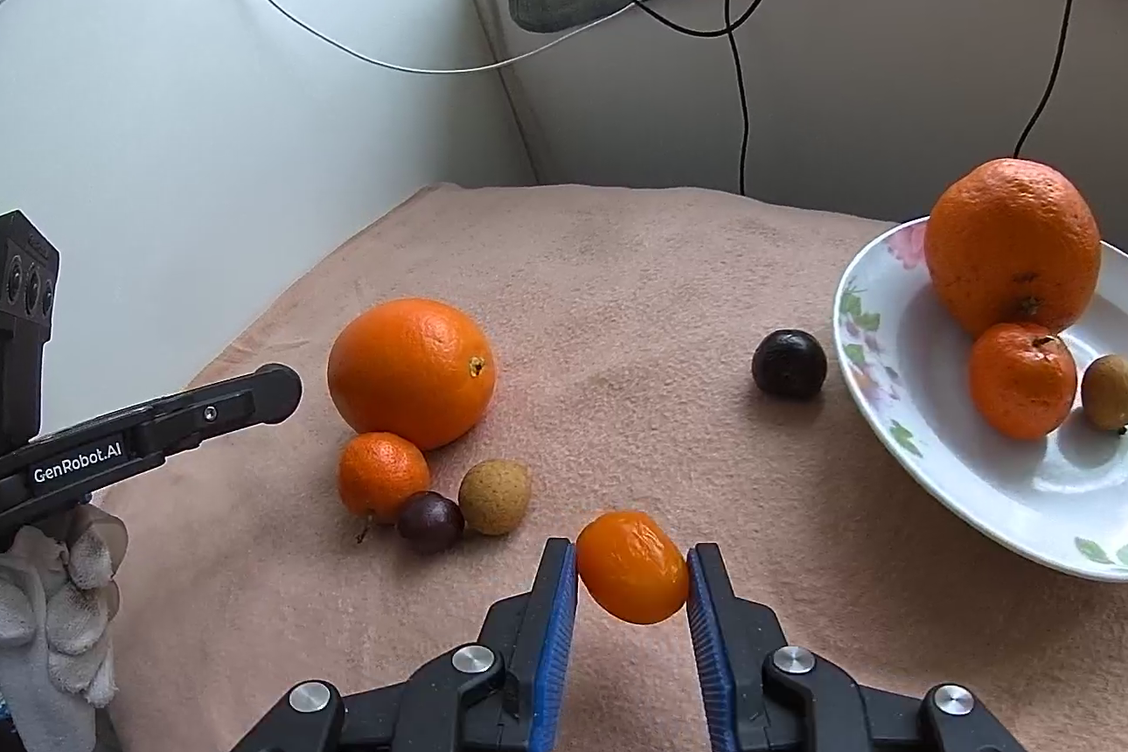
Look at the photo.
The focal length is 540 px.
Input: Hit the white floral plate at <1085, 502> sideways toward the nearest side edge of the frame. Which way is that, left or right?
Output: Right.
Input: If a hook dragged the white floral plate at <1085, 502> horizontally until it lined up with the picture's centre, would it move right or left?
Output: Left.
